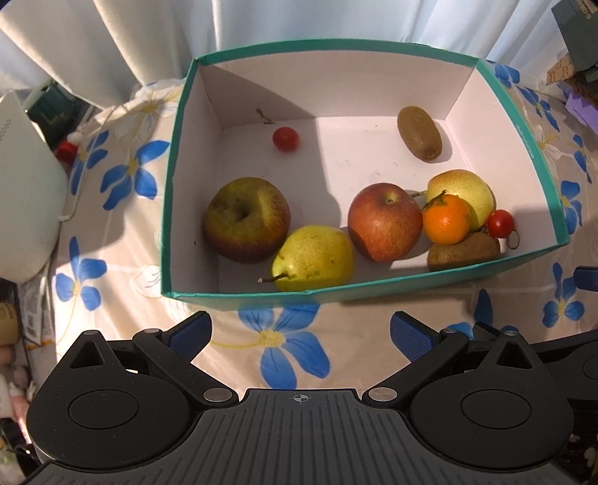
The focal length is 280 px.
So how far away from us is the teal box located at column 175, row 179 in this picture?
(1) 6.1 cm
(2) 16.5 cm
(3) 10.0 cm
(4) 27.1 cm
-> 2
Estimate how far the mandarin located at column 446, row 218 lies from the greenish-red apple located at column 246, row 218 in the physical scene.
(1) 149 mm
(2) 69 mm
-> 1
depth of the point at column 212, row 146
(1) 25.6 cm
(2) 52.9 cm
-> 1
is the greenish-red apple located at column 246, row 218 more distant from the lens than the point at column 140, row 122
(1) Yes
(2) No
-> 2
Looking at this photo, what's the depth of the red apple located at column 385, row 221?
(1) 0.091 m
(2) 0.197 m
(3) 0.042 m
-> 2
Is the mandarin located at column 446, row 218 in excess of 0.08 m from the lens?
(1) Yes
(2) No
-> 1
